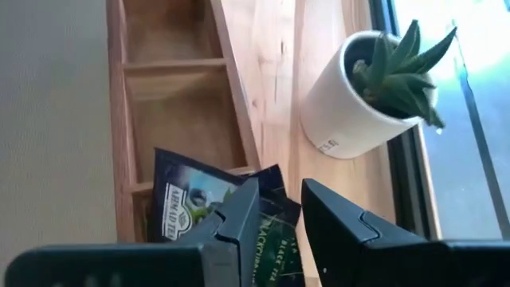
<question>In the camera image, with column numbers increasing rightward, does the plant have a smaller or larger column number than the gripper? Format: JSON</question>
<answer>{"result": "larger"}</answer>
<question>Assuming grippers parked at each side edge of the image and the closer one picks things up, will the left gripper pick up the brown wooden tray at column 172, row 88? Format: JSON</question>
<answer>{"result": "yes"}</answer>
